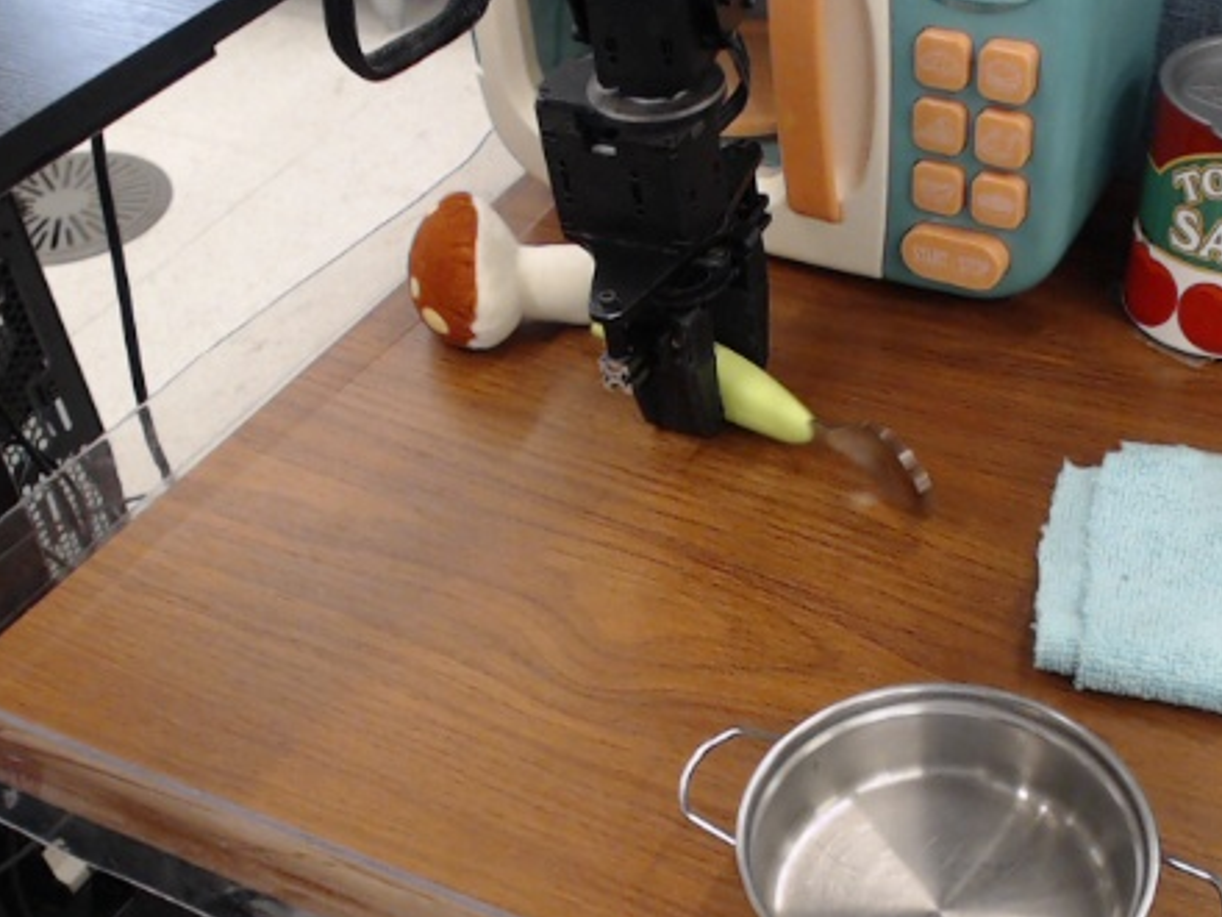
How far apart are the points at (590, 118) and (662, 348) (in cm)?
7.0
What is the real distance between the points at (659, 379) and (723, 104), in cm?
9.2
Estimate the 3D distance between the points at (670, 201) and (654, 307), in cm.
3.1
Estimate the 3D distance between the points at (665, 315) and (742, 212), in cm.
5.9
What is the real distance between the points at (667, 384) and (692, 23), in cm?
11.6
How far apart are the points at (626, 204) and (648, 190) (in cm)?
1.1
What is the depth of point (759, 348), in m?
0.569
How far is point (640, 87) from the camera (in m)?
0.478
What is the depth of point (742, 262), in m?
0.544
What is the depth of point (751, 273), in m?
0.547
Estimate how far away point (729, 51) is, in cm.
47.8
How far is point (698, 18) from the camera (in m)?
0.471
